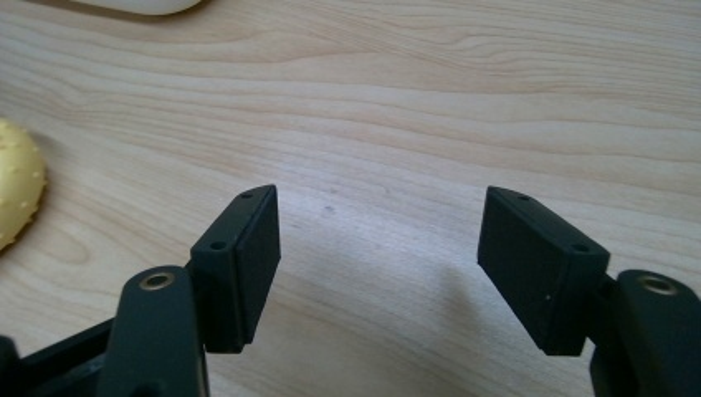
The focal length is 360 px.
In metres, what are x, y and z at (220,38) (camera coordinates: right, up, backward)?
(-0.066, 0.081, -0.182)

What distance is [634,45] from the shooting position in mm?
169

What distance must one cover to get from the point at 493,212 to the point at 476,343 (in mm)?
45

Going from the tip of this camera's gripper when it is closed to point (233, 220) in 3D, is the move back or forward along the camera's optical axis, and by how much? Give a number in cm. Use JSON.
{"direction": "back", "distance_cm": 3.5}

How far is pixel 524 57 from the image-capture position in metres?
0.17

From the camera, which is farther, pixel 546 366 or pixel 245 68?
pixel 245 68

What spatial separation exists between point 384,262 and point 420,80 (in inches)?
3.44

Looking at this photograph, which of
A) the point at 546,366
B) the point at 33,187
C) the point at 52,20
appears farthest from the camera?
the point at 52,20

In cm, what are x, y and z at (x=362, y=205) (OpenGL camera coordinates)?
(0.5, -0.3, -13.3)

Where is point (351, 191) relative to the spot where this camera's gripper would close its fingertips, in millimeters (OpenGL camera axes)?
(-8, 9, -24)

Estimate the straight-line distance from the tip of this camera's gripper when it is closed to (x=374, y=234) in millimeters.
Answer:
17

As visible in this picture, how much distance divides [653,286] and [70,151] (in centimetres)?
19.6

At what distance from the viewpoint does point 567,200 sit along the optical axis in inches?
5.18

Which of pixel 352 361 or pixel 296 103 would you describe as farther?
pixel 296 103

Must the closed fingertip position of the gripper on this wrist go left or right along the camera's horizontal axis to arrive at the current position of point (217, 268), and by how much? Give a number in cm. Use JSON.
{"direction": "left", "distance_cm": 3.4}

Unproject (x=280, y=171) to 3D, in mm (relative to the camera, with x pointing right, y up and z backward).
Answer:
(-27, 11, -142)

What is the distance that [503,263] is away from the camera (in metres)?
0.09

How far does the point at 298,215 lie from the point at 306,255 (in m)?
0.02

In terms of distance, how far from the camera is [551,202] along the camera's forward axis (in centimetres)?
13.2

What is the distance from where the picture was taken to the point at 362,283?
11.9cm

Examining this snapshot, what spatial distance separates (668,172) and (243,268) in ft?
0.52

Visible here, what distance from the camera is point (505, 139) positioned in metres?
0.14

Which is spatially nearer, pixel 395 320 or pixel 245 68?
pixel 395 320

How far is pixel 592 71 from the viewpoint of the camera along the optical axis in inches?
6.36

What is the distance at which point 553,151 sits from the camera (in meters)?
0.14

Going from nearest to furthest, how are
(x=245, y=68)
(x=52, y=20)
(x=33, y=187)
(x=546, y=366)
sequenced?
(x=546, y=366) < (x=33, y=187) < (x=245, y=68) < (x=52, y=20)

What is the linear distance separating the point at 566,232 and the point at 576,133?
0.09 m
